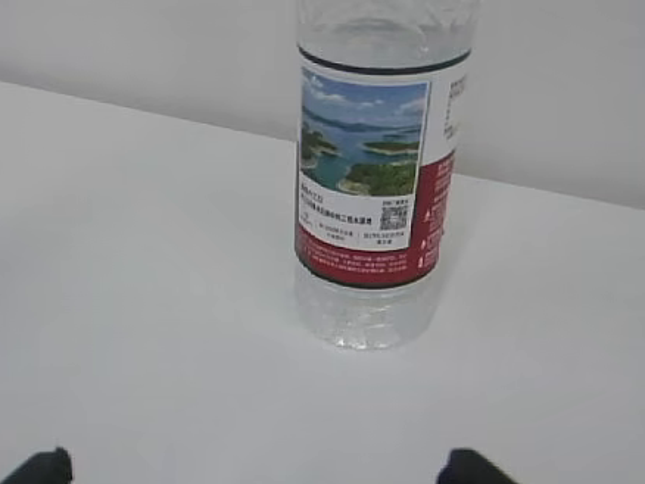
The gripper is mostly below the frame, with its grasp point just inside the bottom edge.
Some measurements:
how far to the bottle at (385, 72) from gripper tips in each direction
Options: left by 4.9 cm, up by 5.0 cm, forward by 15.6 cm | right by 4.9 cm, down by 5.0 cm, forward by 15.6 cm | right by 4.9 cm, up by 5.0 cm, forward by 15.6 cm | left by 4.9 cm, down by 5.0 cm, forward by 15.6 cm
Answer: right by 4.9 cm, up by 5.0 cm, forward by 15.6 cm
